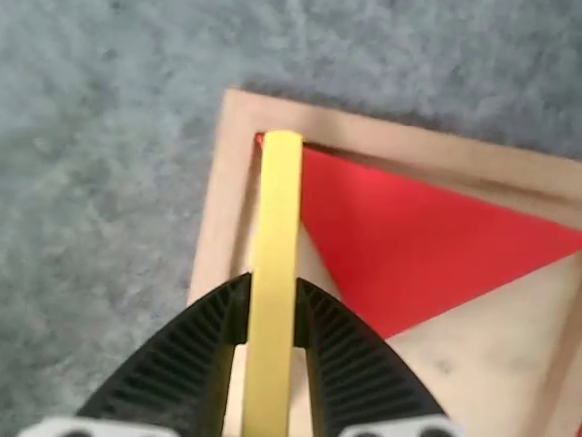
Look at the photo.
please estimate depth for the spot at pixel (x=100, y=374) Answer: 153 mm.
Is the separation between the square wooden tray at (x=226, y=201) and the camera under 90 mm? Reply YES or NO. Answer: NO.
Find the distance between the red triangle at (x=420, y=240) and the camera. Answer: 125 mm.
what depth is the spot at pixel (x=547, y=224) at Answer: 121 mm.
How far from the red triangle at (x=420, y=240) is the square wooden tray at (x=226, y=201)? Answer: 56 mm.
Can you estimate how far the spot at pixel (x=279, y=267) is from the spot at pixel (x=213, y=63)? Answer: 64 mm.
What is the depth value of the spot at pixel (x=213, y=63)? Answer: 129 mm.
